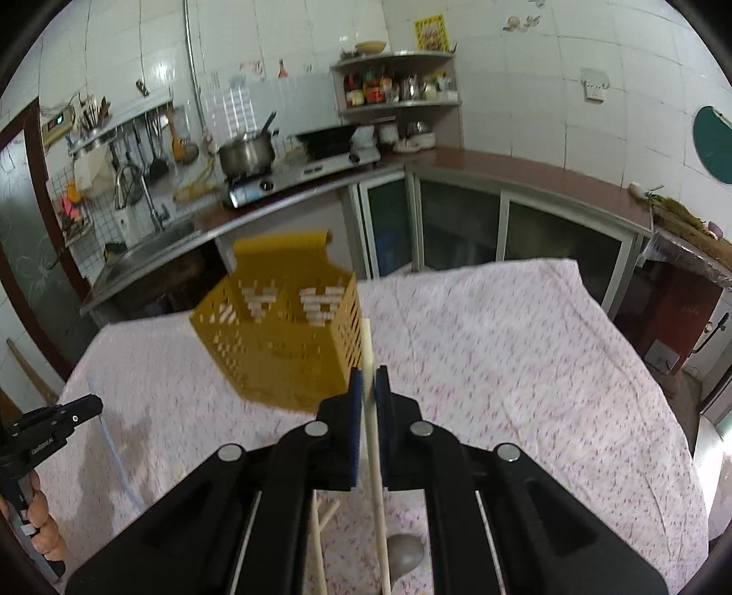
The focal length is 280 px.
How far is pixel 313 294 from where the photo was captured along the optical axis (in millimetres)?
278

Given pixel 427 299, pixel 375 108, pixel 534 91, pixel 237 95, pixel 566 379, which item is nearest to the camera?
pixel 566 379

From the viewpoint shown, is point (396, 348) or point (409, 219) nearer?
point (396, 348)

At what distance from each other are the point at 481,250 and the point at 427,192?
14.70 inches

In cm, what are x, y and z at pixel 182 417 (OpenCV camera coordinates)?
(-23.6, 14.9, 28.2)

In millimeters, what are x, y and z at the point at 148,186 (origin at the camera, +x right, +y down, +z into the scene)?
(-1042, -545, 957)

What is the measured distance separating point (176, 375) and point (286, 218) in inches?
33.69

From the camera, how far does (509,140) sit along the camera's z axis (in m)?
1.234

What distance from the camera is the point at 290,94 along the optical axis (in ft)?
4.084

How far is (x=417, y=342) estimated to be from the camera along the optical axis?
340mm

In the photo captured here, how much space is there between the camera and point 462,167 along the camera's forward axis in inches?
41.81

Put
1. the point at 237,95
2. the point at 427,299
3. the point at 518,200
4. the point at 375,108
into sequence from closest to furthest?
the point at 427,299, the point at 518,200, the point at 237,95, the point at 375,108

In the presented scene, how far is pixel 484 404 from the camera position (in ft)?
0.835

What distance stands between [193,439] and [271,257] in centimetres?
23.5

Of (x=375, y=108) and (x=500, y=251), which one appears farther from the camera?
(x=375, y=108)

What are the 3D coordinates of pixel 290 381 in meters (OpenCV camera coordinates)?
(-0.070, 0.074, 0.248)

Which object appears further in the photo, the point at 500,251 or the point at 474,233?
the point at 474,233

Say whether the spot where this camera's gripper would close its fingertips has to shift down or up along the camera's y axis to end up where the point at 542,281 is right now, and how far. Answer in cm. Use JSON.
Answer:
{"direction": "up", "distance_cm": 6.7}

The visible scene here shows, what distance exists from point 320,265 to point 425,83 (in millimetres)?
1602

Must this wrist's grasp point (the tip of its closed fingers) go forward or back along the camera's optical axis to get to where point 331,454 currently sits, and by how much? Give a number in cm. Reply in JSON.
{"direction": "back", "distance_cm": 6.1}

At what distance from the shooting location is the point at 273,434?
0.864 feet

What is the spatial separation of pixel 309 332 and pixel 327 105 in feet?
5.651

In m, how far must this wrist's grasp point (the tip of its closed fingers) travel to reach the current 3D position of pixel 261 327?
0.117

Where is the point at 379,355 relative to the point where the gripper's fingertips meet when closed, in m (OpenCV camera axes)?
(0.015, 0.029, 0.204)

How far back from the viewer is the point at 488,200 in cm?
100.1

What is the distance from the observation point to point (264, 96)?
45.97 inches

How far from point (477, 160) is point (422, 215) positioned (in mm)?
407
